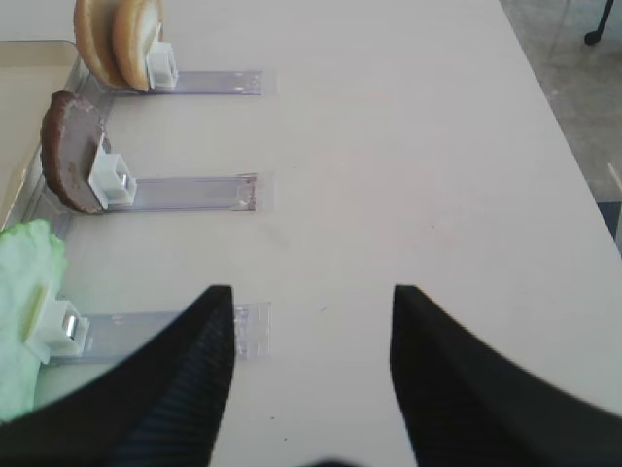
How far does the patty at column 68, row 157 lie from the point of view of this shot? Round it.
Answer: 33cm
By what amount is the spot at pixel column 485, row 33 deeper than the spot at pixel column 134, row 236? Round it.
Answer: 18cm
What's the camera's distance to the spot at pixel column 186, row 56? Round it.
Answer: 52cm
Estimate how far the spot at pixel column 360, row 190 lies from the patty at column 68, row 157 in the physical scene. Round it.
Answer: 23cm
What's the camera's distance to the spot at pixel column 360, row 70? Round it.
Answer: 51cm
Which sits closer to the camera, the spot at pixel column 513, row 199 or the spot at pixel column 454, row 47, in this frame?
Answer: the spot at pixel column 513, row 199
